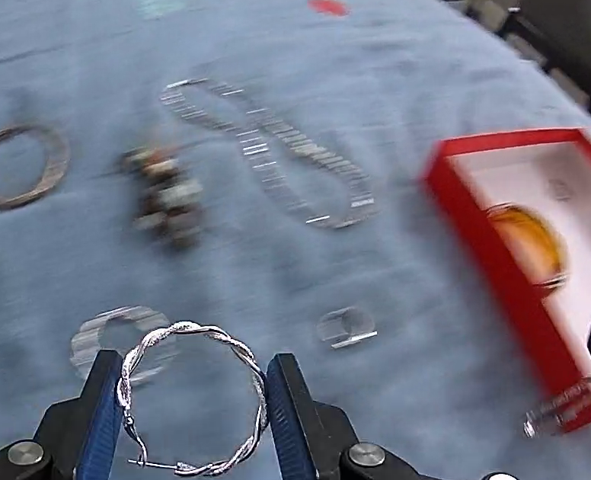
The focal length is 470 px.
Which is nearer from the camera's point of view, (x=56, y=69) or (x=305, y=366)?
(x=305, y=366)

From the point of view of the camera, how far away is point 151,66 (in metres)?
0.34

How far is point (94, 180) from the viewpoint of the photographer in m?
0.25

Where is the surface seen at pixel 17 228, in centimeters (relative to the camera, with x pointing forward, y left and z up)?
(22.0, 14.8, 0.6)

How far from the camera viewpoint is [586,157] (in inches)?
15.13

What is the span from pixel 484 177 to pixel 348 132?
120 millimetres

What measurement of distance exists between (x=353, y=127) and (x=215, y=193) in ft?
0.44

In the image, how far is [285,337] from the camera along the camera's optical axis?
0.22m

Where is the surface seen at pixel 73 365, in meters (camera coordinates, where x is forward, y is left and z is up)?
(0.189, 0.098, -0.058)

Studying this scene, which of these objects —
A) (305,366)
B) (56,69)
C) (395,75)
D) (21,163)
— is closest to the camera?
(305,366)

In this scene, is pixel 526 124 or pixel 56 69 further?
pixel 526 124

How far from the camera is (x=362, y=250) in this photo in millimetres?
266

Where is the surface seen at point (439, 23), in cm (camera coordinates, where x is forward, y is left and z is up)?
(56.3, -20.5, 28.4)

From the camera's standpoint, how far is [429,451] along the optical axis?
0.21 meters

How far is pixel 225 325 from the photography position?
0.721 ft

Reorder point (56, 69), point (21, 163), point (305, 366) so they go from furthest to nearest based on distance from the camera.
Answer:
point (56, 69) → point (21, 163) → point (305, 366)

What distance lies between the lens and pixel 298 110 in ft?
1.12

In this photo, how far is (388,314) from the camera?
0.24 metres

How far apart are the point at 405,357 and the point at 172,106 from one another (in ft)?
0.73

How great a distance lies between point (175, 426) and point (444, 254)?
18.7 cm

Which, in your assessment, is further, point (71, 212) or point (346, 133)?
point (346, 133)

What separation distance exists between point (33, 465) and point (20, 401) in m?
0.13

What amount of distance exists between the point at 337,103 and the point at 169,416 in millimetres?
270
